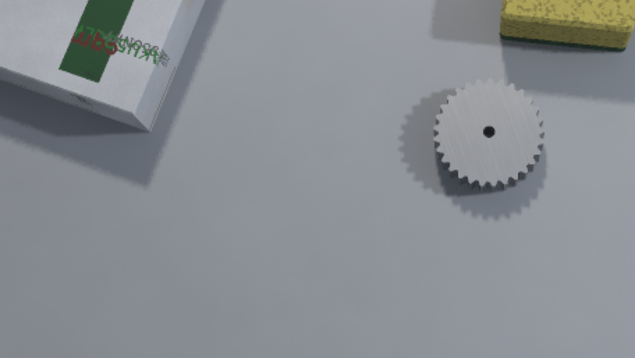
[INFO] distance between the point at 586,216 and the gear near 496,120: 0.063 m
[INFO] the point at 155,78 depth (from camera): 0.642 m
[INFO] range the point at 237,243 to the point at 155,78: 0.087 m
